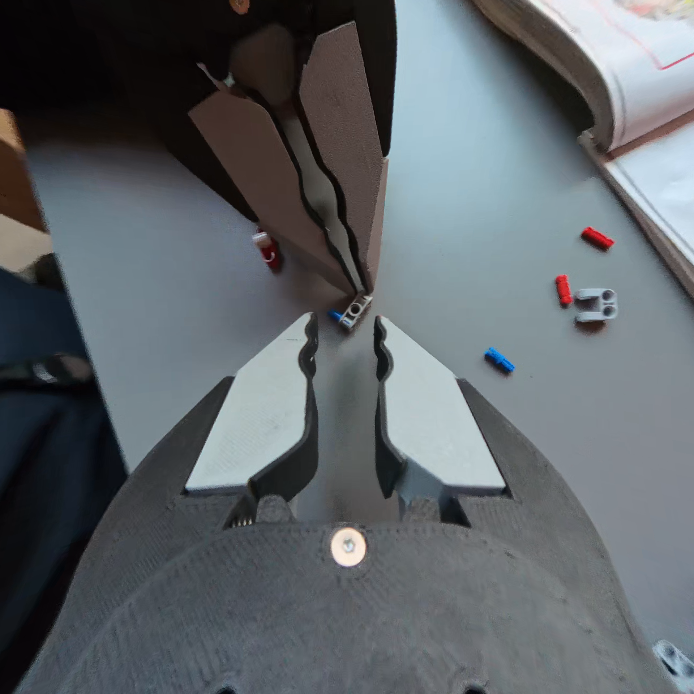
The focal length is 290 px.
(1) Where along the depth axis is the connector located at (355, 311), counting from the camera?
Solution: 16.4 centimeters
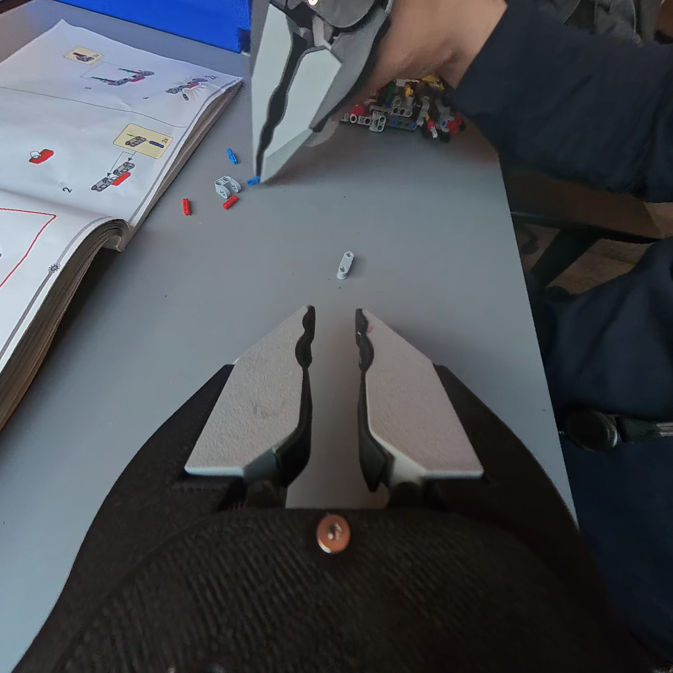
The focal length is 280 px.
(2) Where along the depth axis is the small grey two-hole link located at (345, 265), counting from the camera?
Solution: 21.5 centimeters
